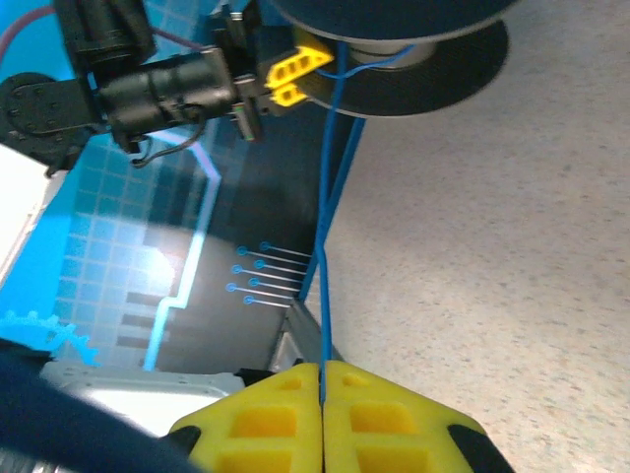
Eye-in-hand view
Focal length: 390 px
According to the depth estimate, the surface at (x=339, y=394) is seventy-four millimetres from the camera.
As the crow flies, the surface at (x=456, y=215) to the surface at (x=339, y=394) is three hundred sixty millimetres.
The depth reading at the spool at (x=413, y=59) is three hundred fifteen millimetres.
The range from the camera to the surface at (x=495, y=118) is three hundred seventy-nine millimetres.
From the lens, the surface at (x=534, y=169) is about three hundred twenty-five millimetres away.
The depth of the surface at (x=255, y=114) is three hundred thirty-eight millimetres.
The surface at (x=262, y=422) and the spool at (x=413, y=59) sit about three hundred seventeen millimetres from each other.
